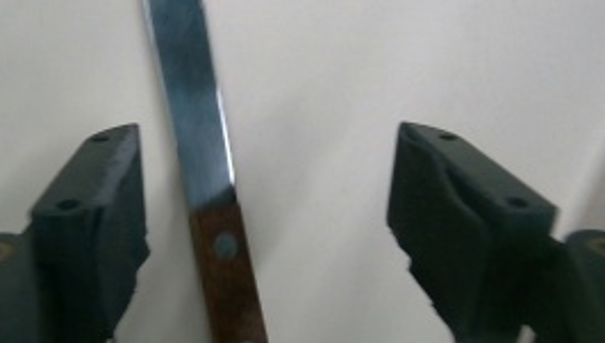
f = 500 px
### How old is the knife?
Can't tell from the photo.

### From where this photo was taken, how far away is the surface at x=69, y=23? [inches] Just the number.
4.6

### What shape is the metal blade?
It is a long, narrow, flat strip with fairly straight sides.

### Give me the direct distance from the knife located at x=212, y=189 to the surface at x=476, y=201. [inches] Just the number.
2.7

### Could you tell me how far apart the surface at x=69, y=23 and the surface at x=44, y=107 really are? [inches] Just the number.
0.9

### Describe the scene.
A flat metal blade with a brown handle, resembling a knife, lies on a plain white surface. Two dark gripper jaws are open at the left and right, with the blade and handle between them. The image is slightly blurry.

### What's the range from the camera to the knife located at x=212, y=189? [inches] Just the number.
5.0

